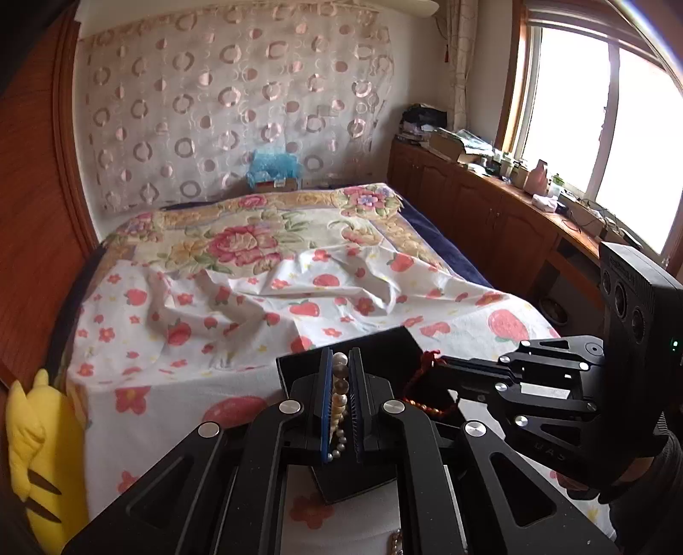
what depth is the surface at <436, 213> at Answer: roughly 172 cm
How far back from the lens is the surface at <517, 359>? Answer: roughly 14 cm
Could you estimate how far the surface at <235, 282> is from the camera? Answer: roughly 73 cm
Check: the surface at <232, 102> nearer than 200 cm to camera? Answer: yes
